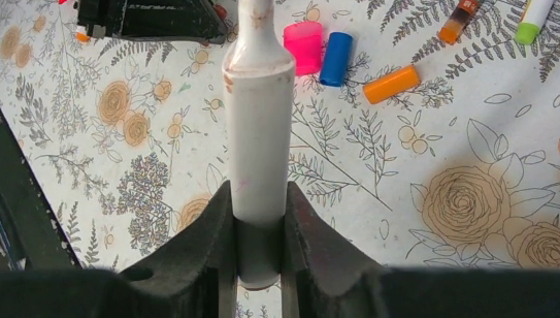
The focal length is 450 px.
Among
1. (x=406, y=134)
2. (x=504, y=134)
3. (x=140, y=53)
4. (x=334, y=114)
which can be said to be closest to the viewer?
(x=504, y=134)

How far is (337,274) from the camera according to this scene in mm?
76

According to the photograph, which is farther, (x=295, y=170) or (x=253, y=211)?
(x=295, y=170)

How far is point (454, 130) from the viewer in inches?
9.51

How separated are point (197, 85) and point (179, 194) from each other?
0.084 m

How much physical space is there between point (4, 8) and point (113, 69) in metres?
0.243

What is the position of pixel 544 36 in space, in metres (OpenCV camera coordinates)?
(0.134, -0.062, 0.228)

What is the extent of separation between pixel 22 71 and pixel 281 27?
32.1 cm

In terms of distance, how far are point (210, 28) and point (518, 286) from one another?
0.992 ft

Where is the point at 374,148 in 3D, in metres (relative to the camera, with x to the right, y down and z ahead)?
(0.055, -0.007, 0.262)

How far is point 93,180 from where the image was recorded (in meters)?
0.377

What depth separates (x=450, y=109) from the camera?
244 millimetres

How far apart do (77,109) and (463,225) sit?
13.40 inches

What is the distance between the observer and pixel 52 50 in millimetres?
445

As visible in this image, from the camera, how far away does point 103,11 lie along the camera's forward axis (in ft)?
0.857

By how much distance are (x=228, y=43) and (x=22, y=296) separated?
1.024 ft

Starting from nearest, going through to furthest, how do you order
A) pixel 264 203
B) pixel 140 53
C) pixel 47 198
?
1. pixel 264 203
2. pixel 140 53
3. pixel 47 198

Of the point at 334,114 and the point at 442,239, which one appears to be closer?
the point at 442,239

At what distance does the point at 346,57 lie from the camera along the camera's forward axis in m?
0.270

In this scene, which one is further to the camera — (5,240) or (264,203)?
(5,240)

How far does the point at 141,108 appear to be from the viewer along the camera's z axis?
1.191 ft

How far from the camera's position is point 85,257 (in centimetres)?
36.5

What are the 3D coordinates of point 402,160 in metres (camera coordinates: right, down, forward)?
(0.068, 0.001, 0.252)
